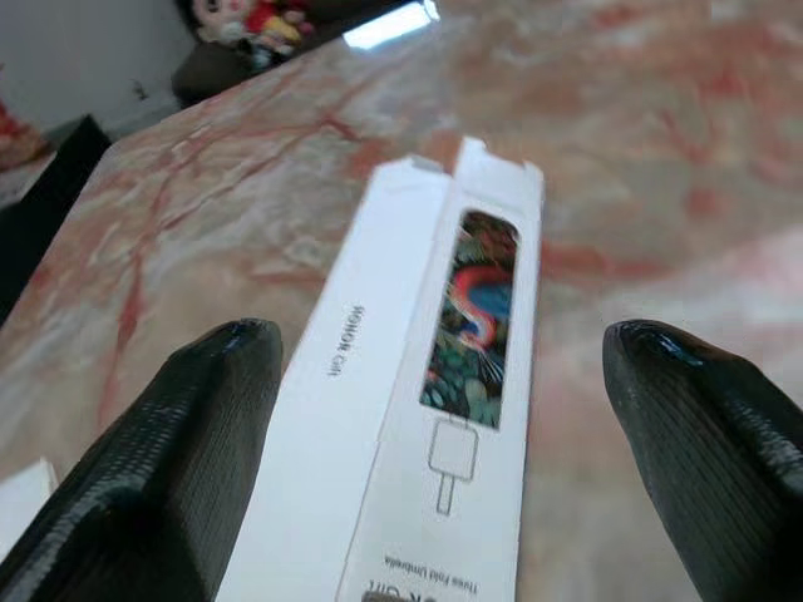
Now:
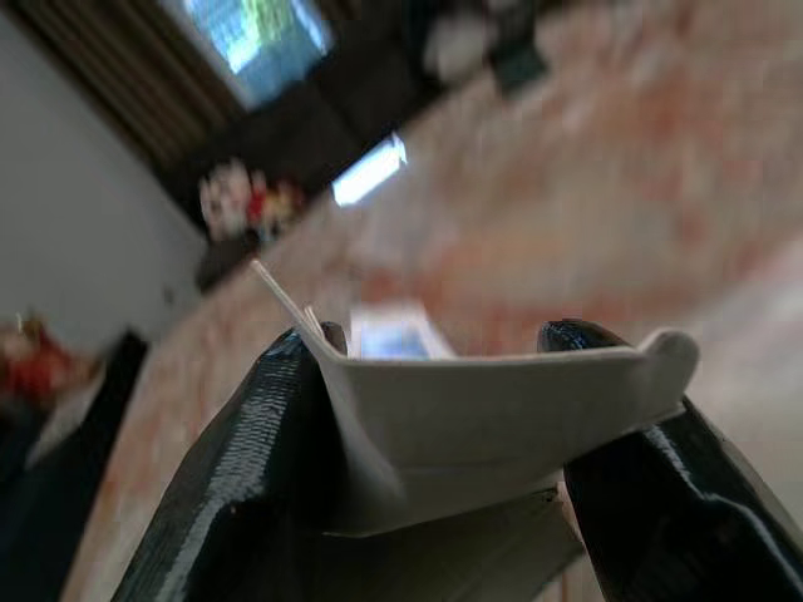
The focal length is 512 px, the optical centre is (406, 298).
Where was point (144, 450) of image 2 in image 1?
[83, 254]
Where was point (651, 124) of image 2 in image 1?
[711, 72]
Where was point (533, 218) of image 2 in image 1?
[552, 136]
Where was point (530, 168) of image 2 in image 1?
[566, 78]
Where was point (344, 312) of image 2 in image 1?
[325, 173]
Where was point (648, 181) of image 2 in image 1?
[685, 134]
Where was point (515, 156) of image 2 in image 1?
[554, 58]
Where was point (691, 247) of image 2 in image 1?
[704, 221]
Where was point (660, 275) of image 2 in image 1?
[662, 240]
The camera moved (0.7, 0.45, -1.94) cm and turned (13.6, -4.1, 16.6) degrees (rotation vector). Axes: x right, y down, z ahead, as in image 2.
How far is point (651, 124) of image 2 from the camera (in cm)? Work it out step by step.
Same point in image 1: (711, 72)
Lens distortion: small
Without the rotation = (711, 72) rotated by (-13.6, 4.1, -16.6) degrees = (674, 122)
Disparity in x = 674 - 651 = 23 px
Pixels from centre = 674 - 406 = 268 px
Depth = (focal length * move right - pixels from centre * move ahead) / disparity = (512 * 0.7 - 268 * (-1.94)) / 23 = (358.4 - (-519.92)) / 23 = 878.32 / 23 = 38.2 cm
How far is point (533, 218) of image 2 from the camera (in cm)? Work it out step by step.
Same point in image 1: (552, 136)
Lens distortion: small
Without the rotation = (552, 136) rotated by (-13.6, 4.1, -16.6) degrees = (549, 221)
Disparity in x = 549 - 533 = 16 px
Pixels from centre = 549 - 406 = 143 px
Depth = (focal length * move right - pixels from centre * move ahead) / disparity = (512 * 0.7 - 143 * (-1.94)) / 16 = (358.4 - (-277.42)) / 16 = 635.82 / 16 = 39.7 cm
